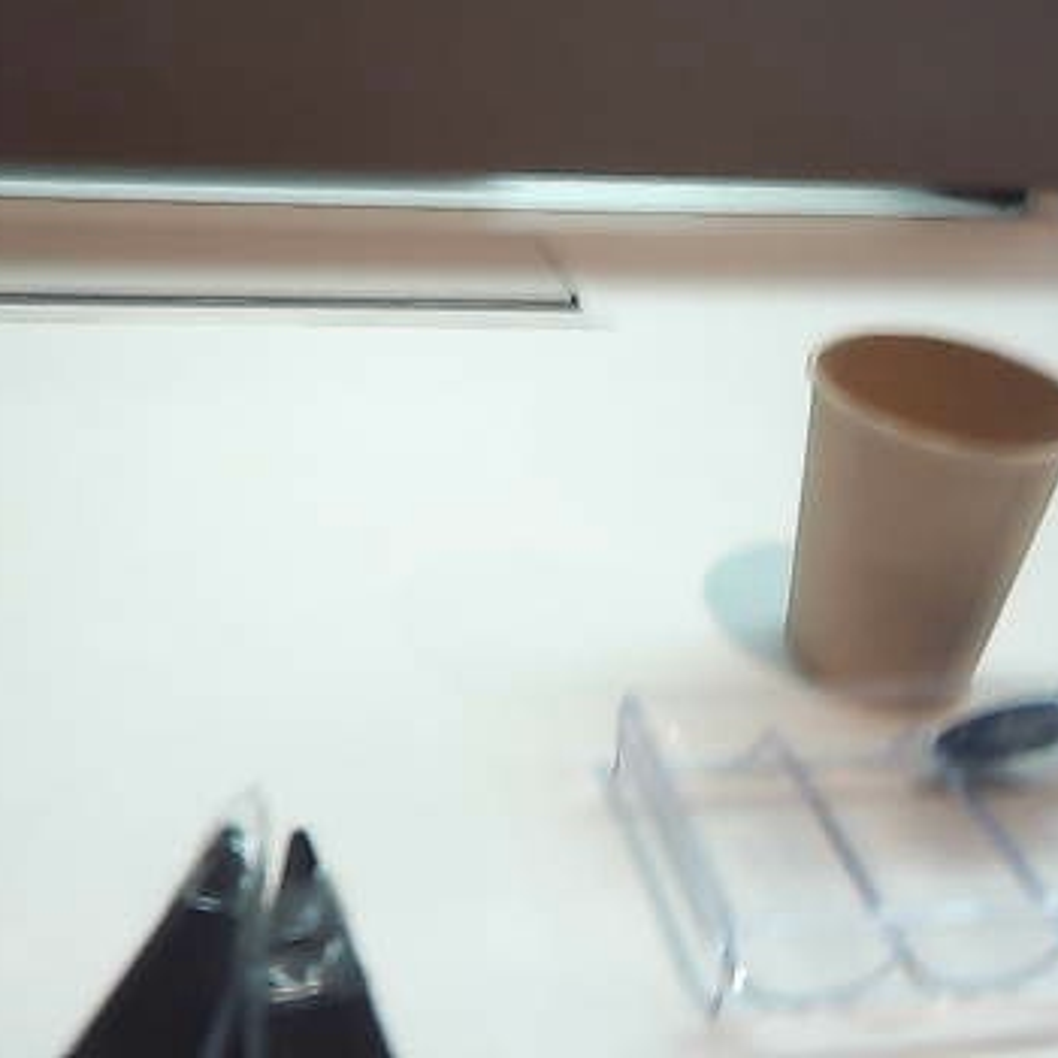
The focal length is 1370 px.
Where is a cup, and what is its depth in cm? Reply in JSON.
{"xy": [932, 518], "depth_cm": 35.6}
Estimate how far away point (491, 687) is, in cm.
38.6
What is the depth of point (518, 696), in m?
0.383
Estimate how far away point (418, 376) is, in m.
0.562
